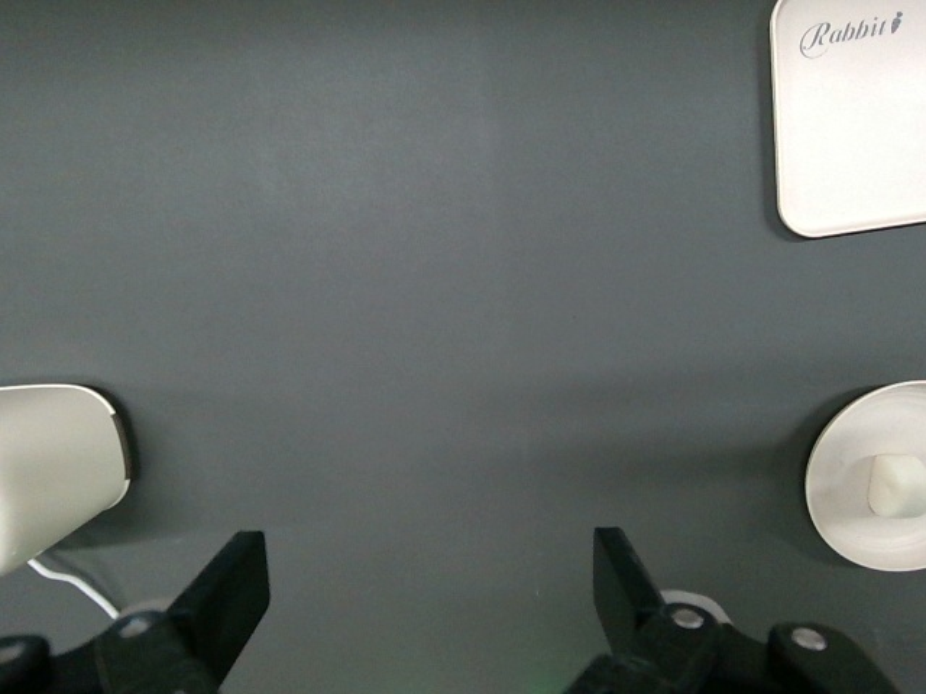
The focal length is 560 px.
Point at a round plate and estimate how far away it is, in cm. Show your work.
Pixel: (886, 422)
Edges: (865, 395), (865, 566)
Size in pixels = 566 − 395 = 171 px
True size ≈ 17.8 cm
Distance from the camera = focal length × true size ÷ size in pixels = 560 × 17.8 ÷ 171 = 58.3 cm
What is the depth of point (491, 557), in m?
0.595
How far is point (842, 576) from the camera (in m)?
0.591
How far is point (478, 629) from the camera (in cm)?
61.2
